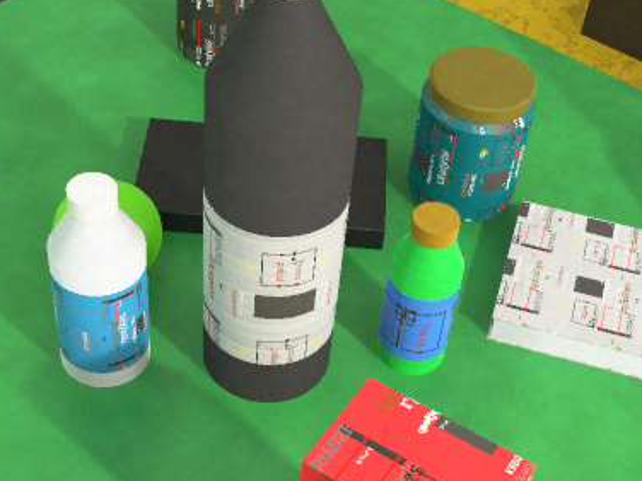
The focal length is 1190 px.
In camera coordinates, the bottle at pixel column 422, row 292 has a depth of 76.4cm.
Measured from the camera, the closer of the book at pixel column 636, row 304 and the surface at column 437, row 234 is the surface at column 437, row 234.
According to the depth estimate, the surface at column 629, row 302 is 85.5cm from the camera.
